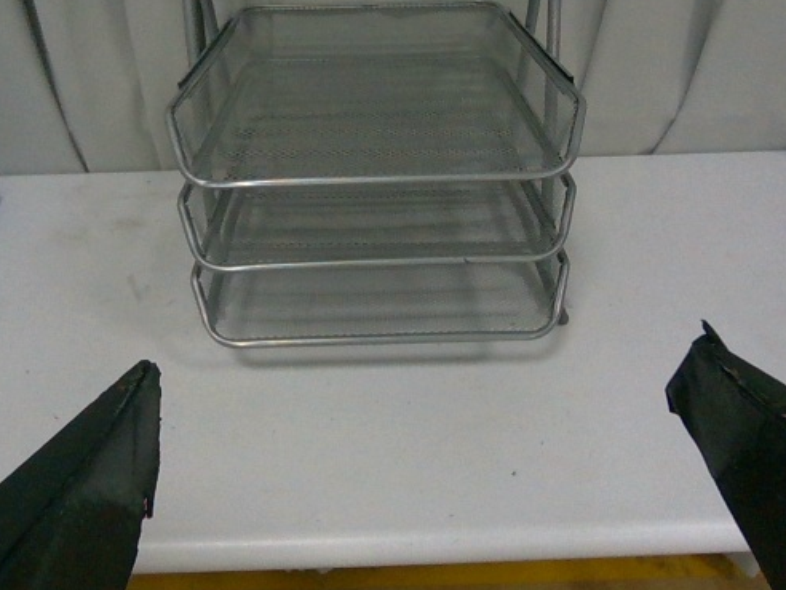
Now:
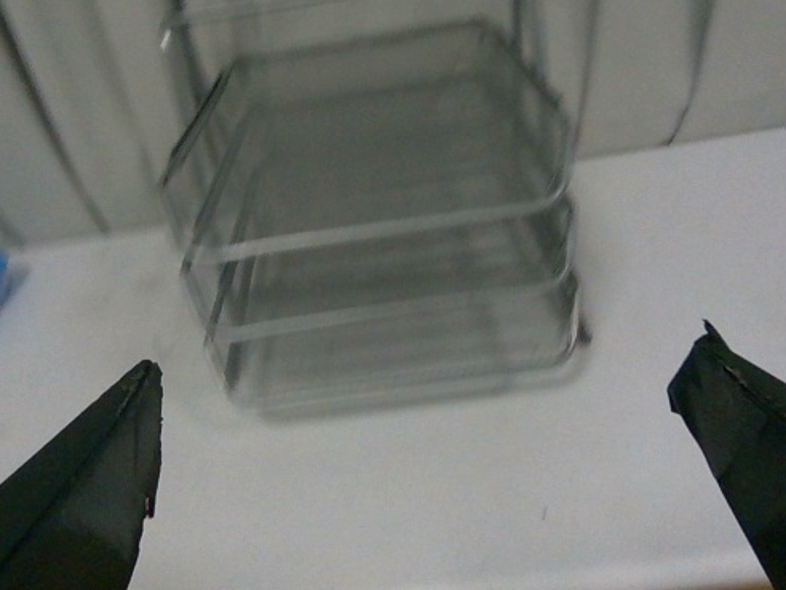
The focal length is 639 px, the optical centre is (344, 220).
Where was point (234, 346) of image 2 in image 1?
[215, 287]
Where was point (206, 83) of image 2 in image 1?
[216, 24]
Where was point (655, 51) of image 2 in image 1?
[653, 58]
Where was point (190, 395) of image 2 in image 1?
[166, 333]
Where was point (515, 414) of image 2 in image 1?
[491, 381]
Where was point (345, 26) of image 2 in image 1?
out of view
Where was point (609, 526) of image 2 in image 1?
[576, 490]
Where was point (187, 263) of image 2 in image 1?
[185, 193]
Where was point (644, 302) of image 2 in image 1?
[620, 292]
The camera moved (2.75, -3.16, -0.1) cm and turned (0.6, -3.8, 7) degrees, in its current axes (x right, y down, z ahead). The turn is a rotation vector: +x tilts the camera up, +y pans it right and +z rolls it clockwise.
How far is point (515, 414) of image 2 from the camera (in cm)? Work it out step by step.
Same point in image 1: (491, 381)
Lens distortion: small
Corrected for the turn = (491, 381) rotated by (-0.6, 3.8, -7) degrees = (556, 369)
Disparity in y = 369 - 414 = -45 px
Pixels from centre = 369 - 220 = 149 px
Depth = (focal length * move down - pixels from centre * move ahead) / disparity = (639 * (-3.16) - 149 * (-0.1)) / (-45) = (-2019.24 - (-14.9)) / (-45) = -2004.34 / (-45) = 44.5 cm
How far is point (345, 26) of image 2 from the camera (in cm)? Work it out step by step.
Same point in image 1: out of view, so can't triangulate
Depth by eye ~ 62.9 cm
